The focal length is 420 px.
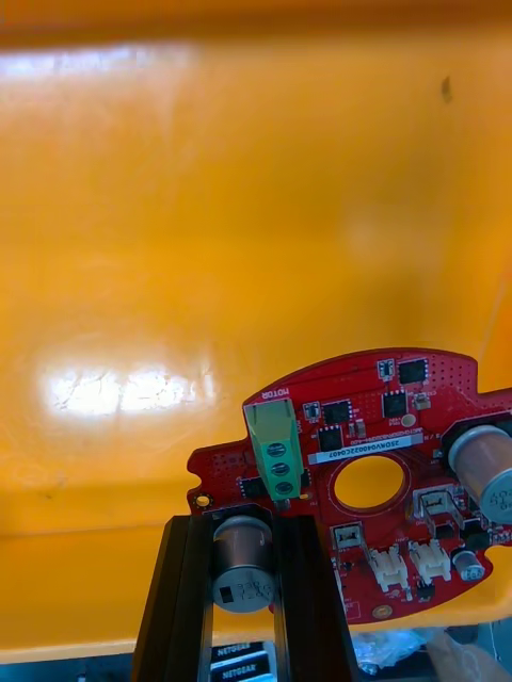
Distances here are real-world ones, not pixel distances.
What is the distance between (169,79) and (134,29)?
0.018 meters

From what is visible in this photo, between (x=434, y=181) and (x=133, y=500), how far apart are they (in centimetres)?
24.1

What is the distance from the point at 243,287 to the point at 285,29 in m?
0.098

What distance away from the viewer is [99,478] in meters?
0.250

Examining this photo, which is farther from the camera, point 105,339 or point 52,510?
point 52,510

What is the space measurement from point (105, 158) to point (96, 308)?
2.62 inches

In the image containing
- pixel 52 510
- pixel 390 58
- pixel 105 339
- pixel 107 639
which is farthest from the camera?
pixel 52 510

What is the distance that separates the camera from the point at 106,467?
0.806ft

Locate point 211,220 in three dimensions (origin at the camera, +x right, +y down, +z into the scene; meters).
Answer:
(-0.014, -0.046, 0.175)

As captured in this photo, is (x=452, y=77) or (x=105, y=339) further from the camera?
(x=105, y=339)

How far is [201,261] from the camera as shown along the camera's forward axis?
0.184 metres

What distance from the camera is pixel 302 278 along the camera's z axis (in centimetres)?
19.1

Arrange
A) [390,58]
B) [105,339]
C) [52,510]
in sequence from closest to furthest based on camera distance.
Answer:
[390,58], [105,339], [52,510]

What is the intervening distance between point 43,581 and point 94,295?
186mm

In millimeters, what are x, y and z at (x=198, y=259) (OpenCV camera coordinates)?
(-21, -31, 184)

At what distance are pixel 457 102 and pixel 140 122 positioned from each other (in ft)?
0.392

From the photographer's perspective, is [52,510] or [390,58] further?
[52,510]

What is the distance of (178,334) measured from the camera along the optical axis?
20.2 cm

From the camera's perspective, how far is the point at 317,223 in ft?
0.585

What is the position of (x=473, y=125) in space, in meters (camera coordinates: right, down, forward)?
(0.088, -0.080, 0.161)

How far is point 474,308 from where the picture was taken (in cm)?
20.4

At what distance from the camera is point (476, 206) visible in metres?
0.178

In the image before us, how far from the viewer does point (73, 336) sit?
7.87 inches
